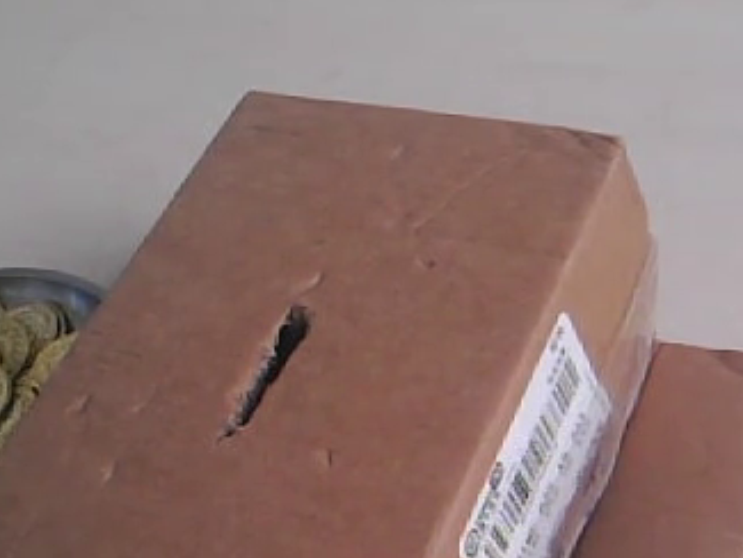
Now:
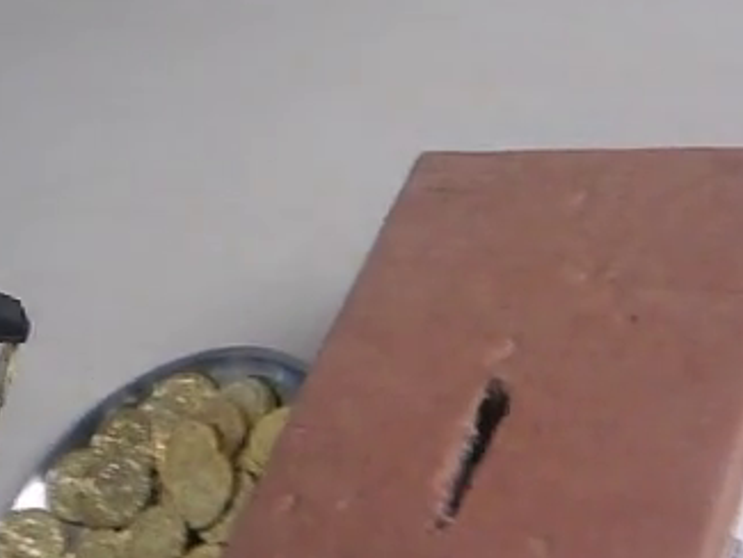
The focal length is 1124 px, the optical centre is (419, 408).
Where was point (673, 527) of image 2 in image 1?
[447, 446]
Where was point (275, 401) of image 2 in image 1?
[65, 326]
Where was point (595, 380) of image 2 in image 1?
[390, 314]
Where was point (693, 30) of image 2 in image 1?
[506, 30]
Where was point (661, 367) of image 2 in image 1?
[451, 307]
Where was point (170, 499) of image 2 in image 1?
out of view
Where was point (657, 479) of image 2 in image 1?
[437, 404]
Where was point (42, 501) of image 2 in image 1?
out of view
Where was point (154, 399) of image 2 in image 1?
out of view
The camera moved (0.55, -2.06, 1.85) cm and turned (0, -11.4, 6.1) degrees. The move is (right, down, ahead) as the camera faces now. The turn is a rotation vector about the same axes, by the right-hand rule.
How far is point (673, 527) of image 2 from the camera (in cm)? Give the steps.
Match in image 1: (447, 446)
Lens distortion: small
Without the rotation = (447, 446) rotated by (0, 11.4, -6.1) degrees = (679, 432)
Shift in y = 432 − 527 = -95 px
Pixels from centre = 432 − 408 = 24 px
Depth = (focal length × move down − pixels from centre × move ahead) ÷ shift = (1124 × (-2.06) − 24 × 1.85) ÷ (-95) = (-2315.44 − 44.4) ÷ (-95) = -2359.84 ÷ (-95) = 24.8 cm
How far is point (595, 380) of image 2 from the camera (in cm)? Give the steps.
Match in image 1: (390, 314)
Lens distortion: small
Without the rotation = (390, 314) rotated by (0, 11.4, -6.1) degrees = (605, 304)
Shift in y = 304 − 380 = -76 px
Pixels from centre = 304 − 408 = -104 px
Depth = (focal length × move down − pixels from centre × move ahead) ÷ shift = (1124 × (-2.06) − (-104) × 1.85) ÷ (-76) = (-2315.44 − (-192.4)) ÷ (-76) = -2123.04 ÷ (-76) = 27.9 cm
